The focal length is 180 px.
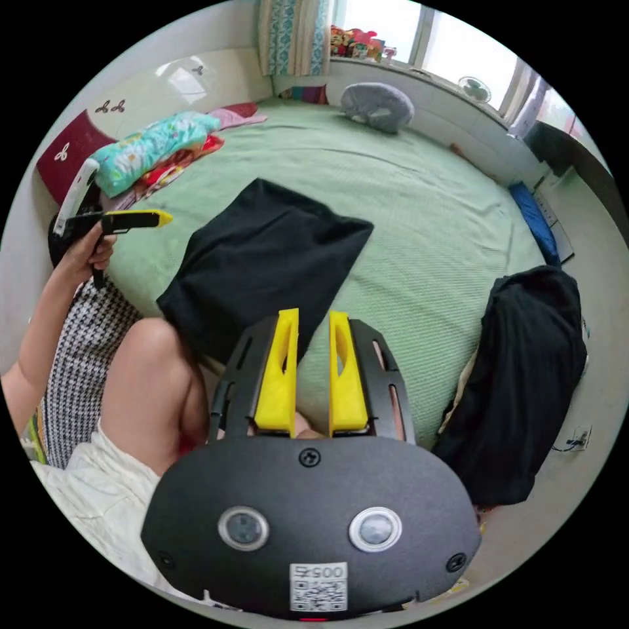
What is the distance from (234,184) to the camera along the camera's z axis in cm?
40.0

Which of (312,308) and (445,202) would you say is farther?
(445,202)

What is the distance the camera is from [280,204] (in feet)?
1.227

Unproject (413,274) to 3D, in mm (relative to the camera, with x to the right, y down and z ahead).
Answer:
(194, -89, 327)

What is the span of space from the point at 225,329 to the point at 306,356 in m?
0.146

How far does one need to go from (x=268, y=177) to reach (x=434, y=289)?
510 millimetres

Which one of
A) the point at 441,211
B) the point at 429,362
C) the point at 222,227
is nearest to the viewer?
the point at 429,362

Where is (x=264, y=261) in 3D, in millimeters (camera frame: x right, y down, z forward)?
(-98, -111, 329)

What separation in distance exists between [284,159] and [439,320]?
0.632 m

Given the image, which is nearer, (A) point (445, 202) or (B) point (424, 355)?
(B) point (424, 355)

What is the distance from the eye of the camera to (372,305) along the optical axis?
1.008 ft

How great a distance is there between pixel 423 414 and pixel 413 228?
1.307 ft

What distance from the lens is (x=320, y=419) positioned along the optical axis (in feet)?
0.850

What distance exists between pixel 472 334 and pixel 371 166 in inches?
22.99

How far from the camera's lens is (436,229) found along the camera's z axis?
0.376 meters

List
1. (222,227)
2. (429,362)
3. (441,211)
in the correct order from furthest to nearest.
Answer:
(441,211)
(222,227)
(429,362)

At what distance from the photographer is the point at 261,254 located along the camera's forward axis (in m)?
0.334

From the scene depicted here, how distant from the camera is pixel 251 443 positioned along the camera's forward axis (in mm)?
47

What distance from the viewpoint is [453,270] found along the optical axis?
0.334 m

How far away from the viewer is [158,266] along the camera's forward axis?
0.324 m

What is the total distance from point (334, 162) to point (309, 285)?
1.521ft

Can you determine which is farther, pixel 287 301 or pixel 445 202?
pixel 445 202

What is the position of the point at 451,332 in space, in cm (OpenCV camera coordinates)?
(26.2, 2.6, 29.3)
